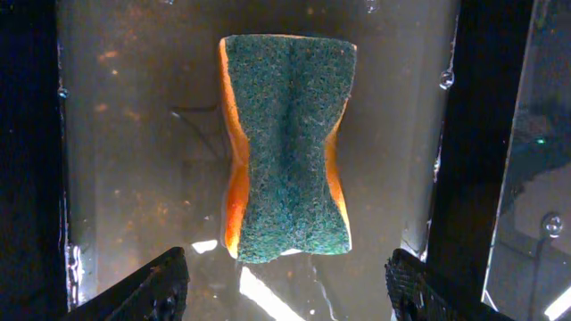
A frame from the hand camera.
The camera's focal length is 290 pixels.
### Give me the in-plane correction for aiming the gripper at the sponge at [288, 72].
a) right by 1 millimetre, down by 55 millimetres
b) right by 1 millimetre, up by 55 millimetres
b

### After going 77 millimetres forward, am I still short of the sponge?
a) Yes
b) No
b

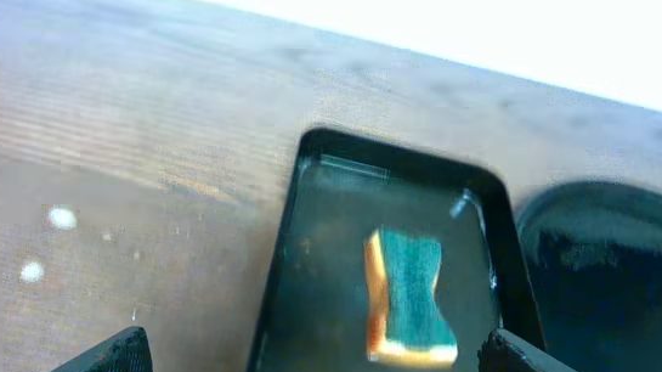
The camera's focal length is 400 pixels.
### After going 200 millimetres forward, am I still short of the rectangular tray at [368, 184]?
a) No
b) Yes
b

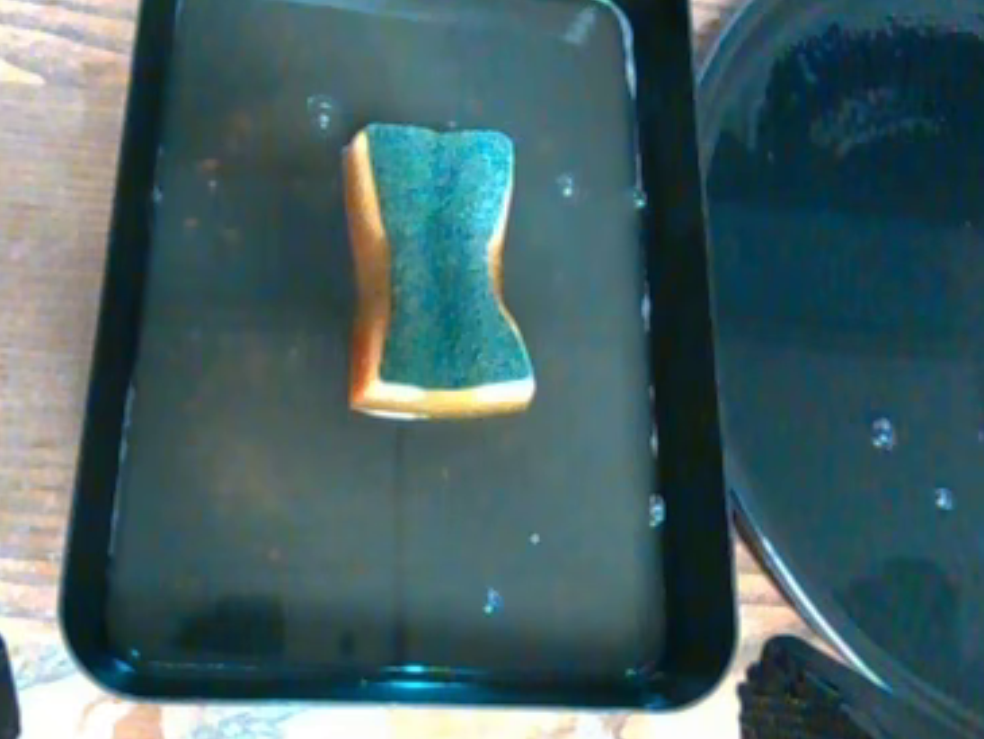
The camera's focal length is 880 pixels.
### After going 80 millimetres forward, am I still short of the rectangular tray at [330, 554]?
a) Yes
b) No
a

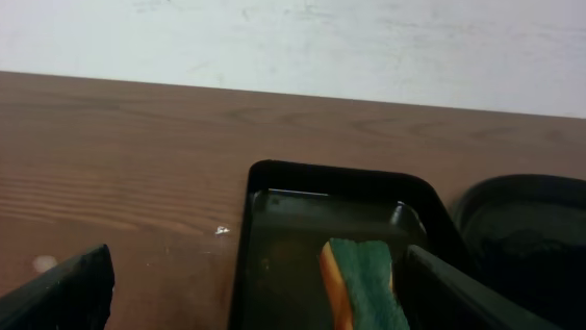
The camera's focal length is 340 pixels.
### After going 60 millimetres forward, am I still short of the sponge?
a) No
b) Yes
b

